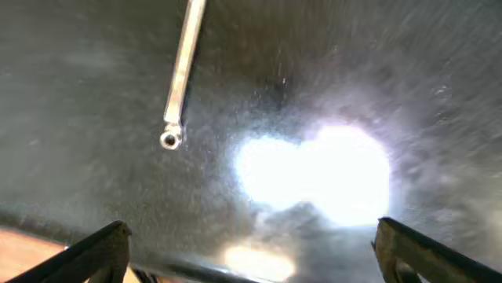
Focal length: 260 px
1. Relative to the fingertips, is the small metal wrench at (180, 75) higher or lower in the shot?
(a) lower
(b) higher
b
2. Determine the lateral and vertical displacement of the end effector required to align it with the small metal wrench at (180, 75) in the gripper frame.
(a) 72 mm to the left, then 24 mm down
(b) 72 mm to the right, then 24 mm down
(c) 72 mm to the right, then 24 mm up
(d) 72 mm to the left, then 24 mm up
d
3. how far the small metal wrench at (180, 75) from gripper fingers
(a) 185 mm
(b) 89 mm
a
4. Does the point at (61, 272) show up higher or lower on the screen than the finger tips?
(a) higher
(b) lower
b
